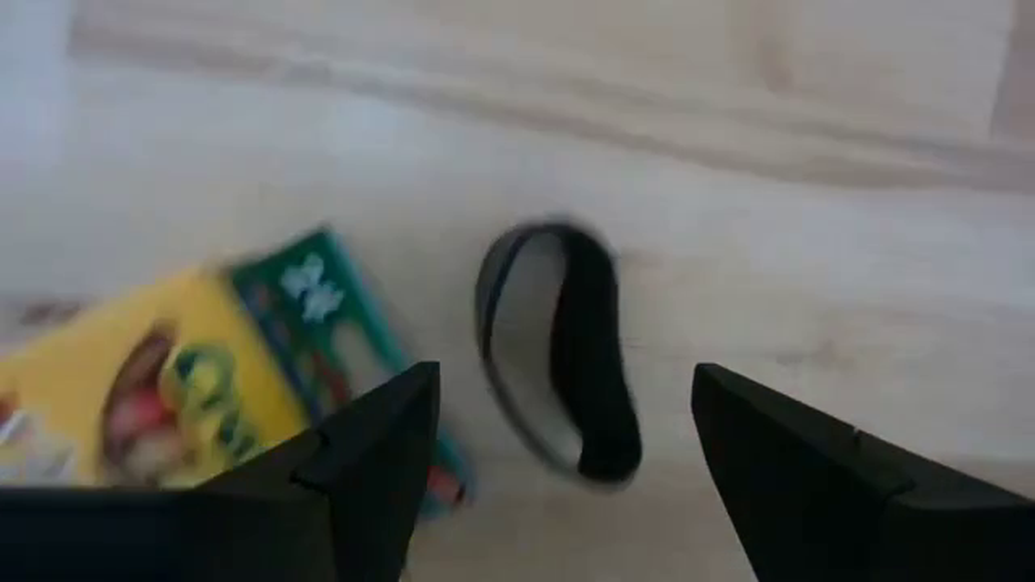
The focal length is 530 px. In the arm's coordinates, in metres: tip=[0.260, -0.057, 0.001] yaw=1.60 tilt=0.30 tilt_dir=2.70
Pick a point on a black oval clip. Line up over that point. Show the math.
Black oval clip: at (558, 348)
Going straight down, the gripper lands at: (553, 366)
Offset right in the picture ≈ 0.001 m
Offset up in the picture ≈ 0.004 m
Picture right, in the arm's axes = (cos(yaw), sin(yaw)) = (cos(1.60), sin(1.60)) = (-0.029, 1.000)
Picture up, in the arm's axes = (-sin(yaw), cos(yaw)) = (-1.000, -0.029)
Move = offset right · picture right + offset up · picture up = 0.001 · (-0.029, 1.000) + 0.004 · (-1.000, -0.029) = (-0.004, 0.001) m
New position = tip + move = (0.260, -0.057) + (-0.004, 0.001) = (0.256, -0.056) m
Distance to move = √((-0.004)² + 0.001²) = 0.004 m
Lined up before the move (within 0.02 m)? 0.004 < 0.02, so yes
